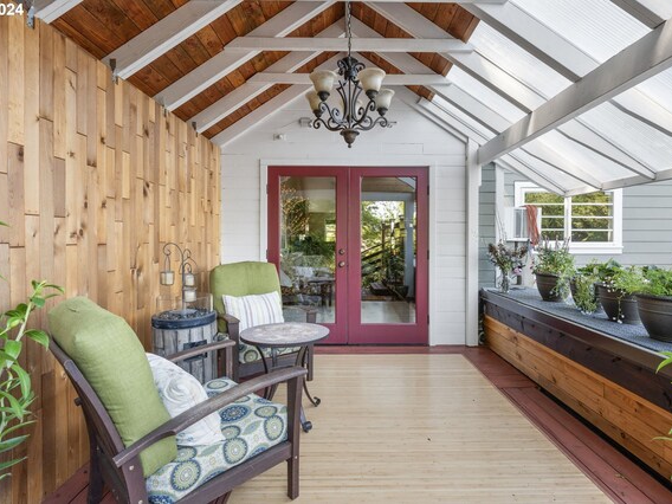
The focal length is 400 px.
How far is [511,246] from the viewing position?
15.9 feet

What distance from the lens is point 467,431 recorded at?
2717mm

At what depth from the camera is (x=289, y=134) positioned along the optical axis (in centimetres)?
483

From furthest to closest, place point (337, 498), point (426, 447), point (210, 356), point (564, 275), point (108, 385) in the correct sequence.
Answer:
point (564, 275)
point (210, 356)
point (426, 447)
point (337, 498)
point (108, 385)

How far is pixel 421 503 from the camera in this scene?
6.56 ft

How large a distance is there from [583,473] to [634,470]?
324 mm

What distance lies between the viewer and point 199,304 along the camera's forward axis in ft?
12.2

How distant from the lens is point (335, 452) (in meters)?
2.48

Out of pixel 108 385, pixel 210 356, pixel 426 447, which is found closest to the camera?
pixel 108 385

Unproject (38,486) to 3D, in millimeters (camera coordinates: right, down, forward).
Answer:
(-1423, 1125, 1953)

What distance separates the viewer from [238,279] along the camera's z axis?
12.6 feet

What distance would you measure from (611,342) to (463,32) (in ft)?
8.10

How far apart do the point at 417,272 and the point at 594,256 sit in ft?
7.99

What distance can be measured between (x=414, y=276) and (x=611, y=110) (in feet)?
8.64

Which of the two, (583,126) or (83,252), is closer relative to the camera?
(83,252)

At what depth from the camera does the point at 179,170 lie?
366 centimetres

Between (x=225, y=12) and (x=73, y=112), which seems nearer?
(x=73, y=112)

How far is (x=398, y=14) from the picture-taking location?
10.7ft

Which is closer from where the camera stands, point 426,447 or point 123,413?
point 123,413

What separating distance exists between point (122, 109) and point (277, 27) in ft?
4.53

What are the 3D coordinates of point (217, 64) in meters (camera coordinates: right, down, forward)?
(-0.97, -1.54, 3.29)

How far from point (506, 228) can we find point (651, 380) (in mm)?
3013

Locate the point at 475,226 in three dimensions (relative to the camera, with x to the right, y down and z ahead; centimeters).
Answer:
(166, -30, 470)
